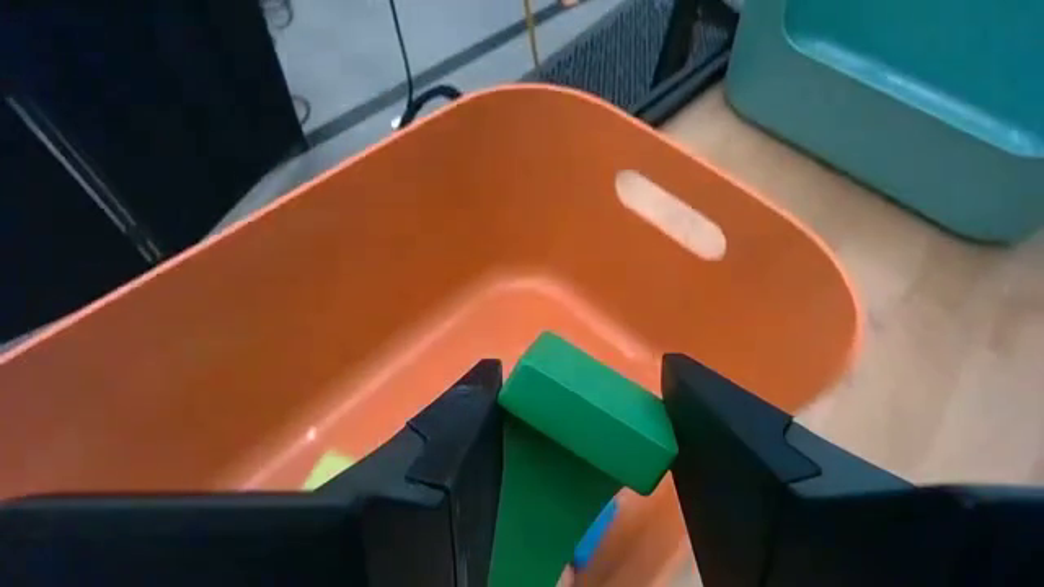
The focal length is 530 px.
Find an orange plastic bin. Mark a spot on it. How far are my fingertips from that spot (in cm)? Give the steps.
Where the fingertips would meet: at (575, 391), depth ≈ 11.0 cm
Orange plastic bin: at (263, 357), depth ≈ 23.5 cm
Forward = object depth - fingertip depth = 23.5 - 11.0 = 12.5 cm
Right of the fingertips ≈ -12.8 cm
Down from the fingertips ≈ 0.7 cm
Total distance = sqrt(forward^2 + right^2 + down^2) = sqrt(12.5^2 + (-12.8)^2 + 0.7^2) = 17.9 cm
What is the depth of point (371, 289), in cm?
26.2
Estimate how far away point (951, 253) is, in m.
0.362
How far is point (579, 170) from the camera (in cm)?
27.0
